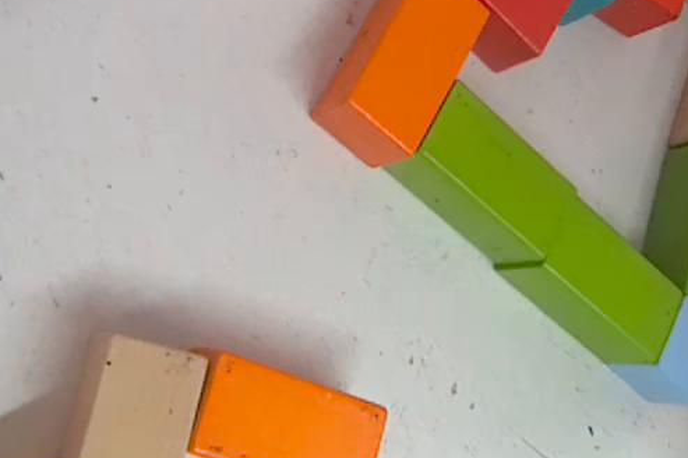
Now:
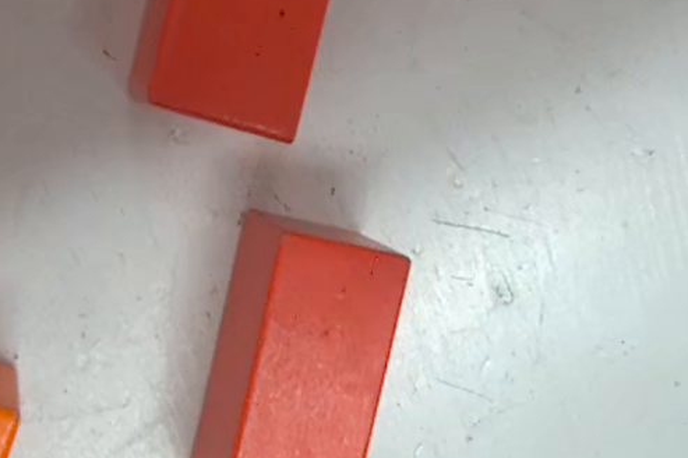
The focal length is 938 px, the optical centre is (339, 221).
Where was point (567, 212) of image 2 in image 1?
out of view
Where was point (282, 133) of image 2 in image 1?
out of view
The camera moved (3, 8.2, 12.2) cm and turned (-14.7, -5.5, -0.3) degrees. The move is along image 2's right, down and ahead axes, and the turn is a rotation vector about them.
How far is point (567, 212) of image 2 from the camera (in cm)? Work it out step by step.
In image 1: out of view, so can't triangulate
Depth ≈ 24.0 cm
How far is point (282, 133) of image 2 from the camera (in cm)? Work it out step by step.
In image 1: out of view, so can't triangulate
Depth ≈ 17.9 cm
